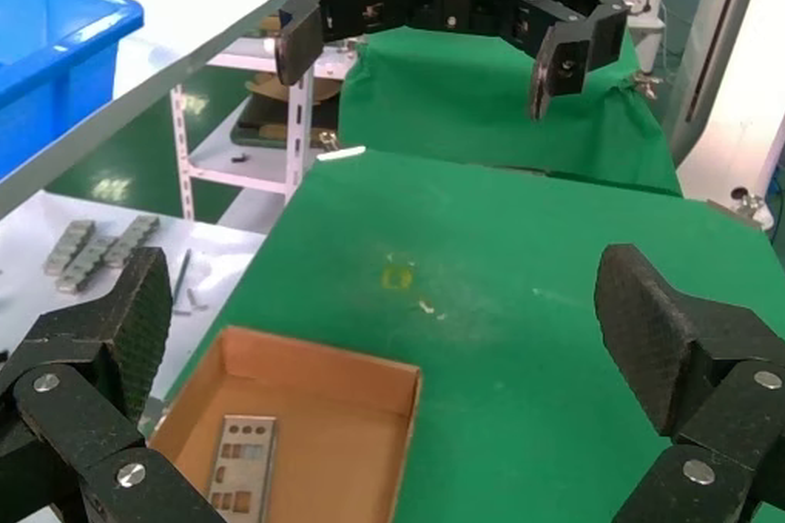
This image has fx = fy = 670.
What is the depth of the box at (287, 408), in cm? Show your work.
Real size ≈ 13.7 cm
Edge pixels: (266, 506), (303, 341)
Size in pixels = √((303 - 266)² + (506 - 341)²) = 169 px
Distance from the camera = focal length × real size / size in pixels = 670 × 13.7 / 169 = 54.3 cm
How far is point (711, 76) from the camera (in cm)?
173.0
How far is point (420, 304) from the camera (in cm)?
70.9
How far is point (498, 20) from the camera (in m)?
0.325
